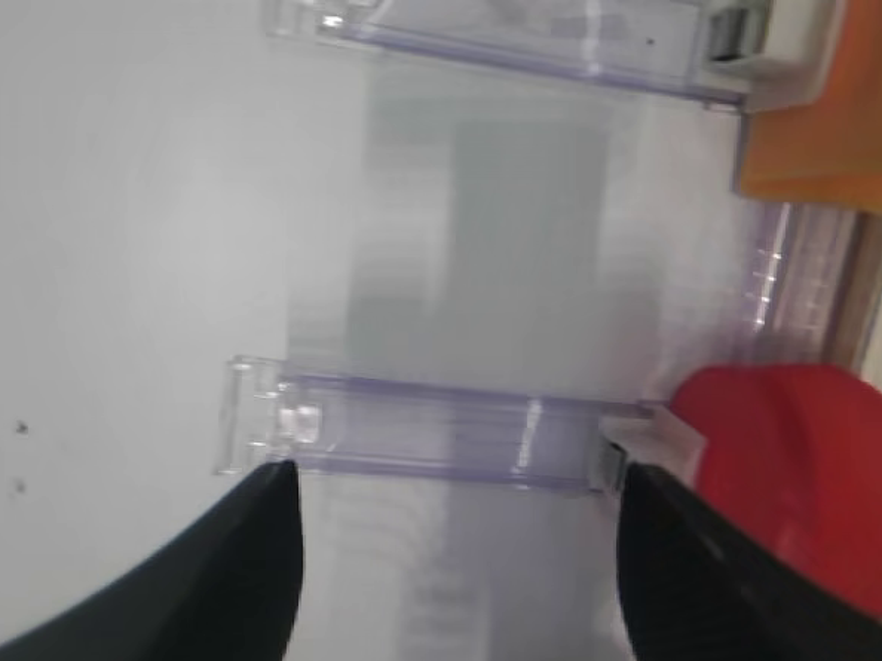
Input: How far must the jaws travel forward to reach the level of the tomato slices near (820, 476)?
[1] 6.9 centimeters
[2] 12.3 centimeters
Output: [1]
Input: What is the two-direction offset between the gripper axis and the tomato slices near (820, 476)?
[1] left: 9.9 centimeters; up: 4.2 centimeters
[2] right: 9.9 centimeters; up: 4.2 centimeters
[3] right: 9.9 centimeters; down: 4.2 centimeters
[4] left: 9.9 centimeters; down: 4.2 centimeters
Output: [3]
